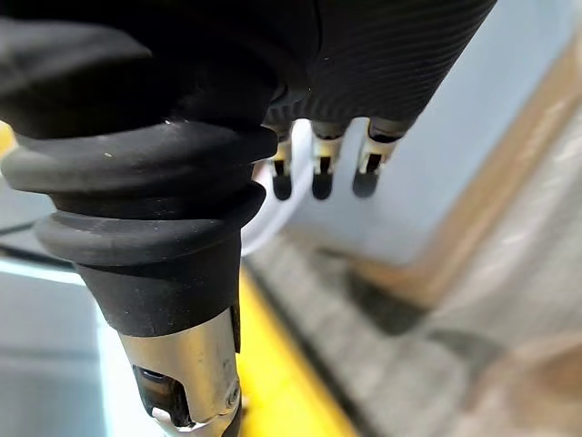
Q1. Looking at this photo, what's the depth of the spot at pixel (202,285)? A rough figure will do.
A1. about 7 centimeters

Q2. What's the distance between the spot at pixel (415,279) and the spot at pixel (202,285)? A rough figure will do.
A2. about 53 centimeters

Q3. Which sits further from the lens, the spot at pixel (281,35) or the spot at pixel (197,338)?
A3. the spot at pixel (197,338)

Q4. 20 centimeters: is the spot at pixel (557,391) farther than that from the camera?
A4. yes

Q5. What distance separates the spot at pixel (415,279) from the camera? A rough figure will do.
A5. about 52 centimeters

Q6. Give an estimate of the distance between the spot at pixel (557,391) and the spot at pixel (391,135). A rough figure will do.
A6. about 54 centimeters

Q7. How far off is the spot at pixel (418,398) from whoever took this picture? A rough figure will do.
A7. about 52 centimeters

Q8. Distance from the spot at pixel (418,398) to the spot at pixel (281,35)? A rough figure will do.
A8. about 65 centimeters

